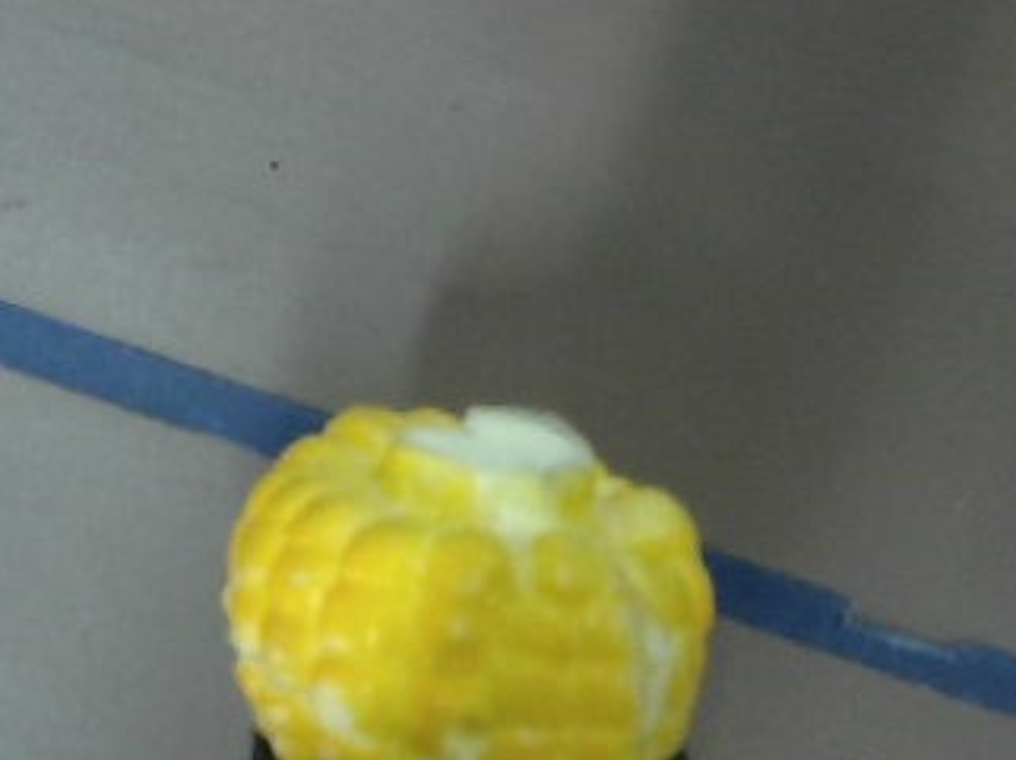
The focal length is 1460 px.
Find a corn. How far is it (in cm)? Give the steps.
Position in the image: (473, 615)
Edge pixels: (248, 702), (691, 702)
Size in the image = 691 − 248 = 443 px
Physical size ≈ 3.8 cm
Distance = focal length × physical size / size in the image = 1460 × 3.8 / 443 = 12.5 cm
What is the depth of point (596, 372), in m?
0.241
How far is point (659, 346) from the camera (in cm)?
24.0
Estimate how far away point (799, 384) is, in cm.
24.1
